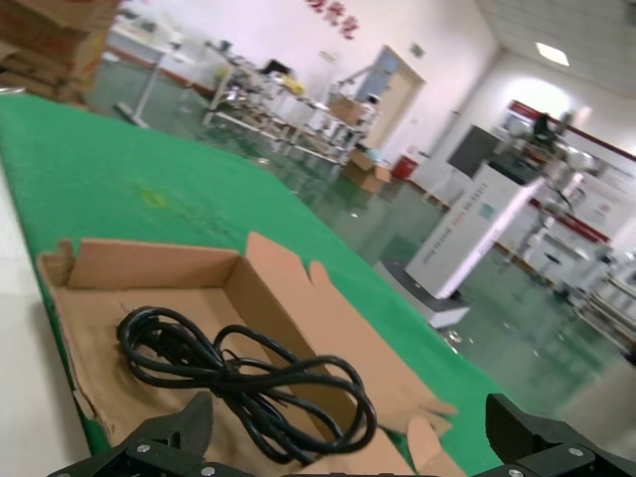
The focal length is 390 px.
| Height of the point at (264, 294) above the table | 1.7 inches |
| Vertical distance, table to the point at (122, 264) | 1.4 inches |
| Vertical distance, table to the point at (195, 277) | 0.8 inches |
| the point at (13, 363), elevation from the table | 0.0 inches |
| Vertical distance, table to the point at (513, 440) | 8.3 inches |
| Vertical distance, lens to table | 10.7 inches |
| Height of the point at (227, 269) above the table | 1.2 inches |
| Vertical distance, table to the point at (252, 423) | 2.2 inches |
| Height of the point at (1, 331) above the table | 0.0 inches |
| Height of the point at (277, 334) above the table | 1.0 inches |
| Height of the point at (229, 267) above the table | 1.3 inches |
